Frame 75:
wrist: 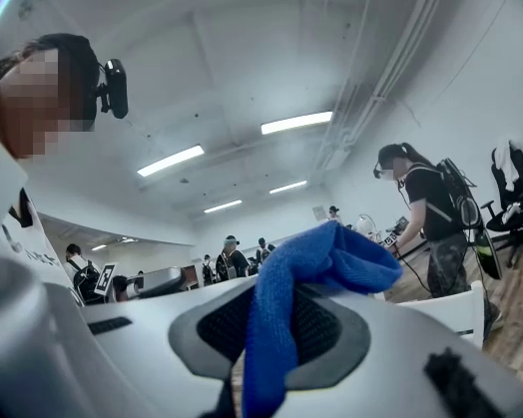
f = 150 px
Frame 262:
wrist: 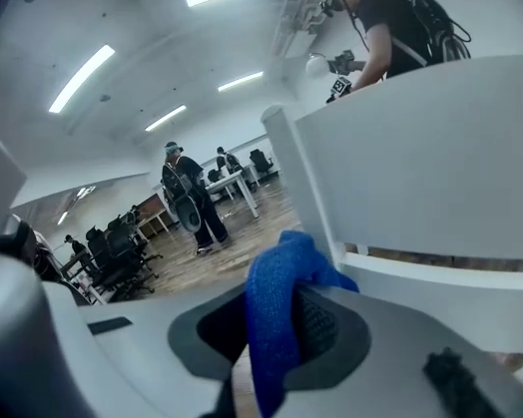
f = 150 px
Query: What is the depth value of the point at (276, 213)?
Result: 2.20 metres.
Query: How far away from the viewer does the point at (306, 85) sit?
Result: 3.42 metres.
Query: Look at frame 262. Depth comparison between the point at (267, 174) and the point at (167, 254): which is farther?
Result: The point at (267, 174).
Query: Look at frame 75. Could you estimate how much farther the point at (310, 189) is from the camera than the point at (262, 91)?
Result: 3.51 metres.
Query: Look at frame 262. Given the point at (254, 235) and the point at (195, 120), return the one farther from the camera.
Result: The point at (195, 120).
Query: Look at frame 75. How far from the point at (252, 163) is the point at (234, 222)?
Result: 2.61 metres.
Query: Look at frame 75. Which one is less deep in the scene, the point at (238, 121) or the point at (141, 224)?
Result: The point at (238, 121).
